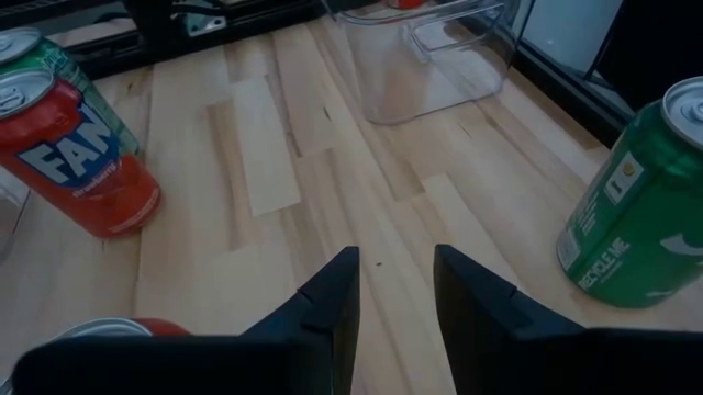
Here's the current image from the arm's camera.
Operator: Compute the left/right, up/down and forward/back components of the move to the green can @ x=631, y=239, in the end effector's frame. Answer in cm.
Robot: 12.1 centimeters right, 2.1 centimeters down, 5.4 centimeters forward
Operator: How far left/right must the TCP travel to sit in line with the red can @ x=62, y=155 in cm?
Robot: 19.7 centimeters left
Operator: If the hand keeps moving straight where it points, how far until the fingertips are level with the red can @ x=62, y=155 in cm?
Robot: 12.4 centimeters
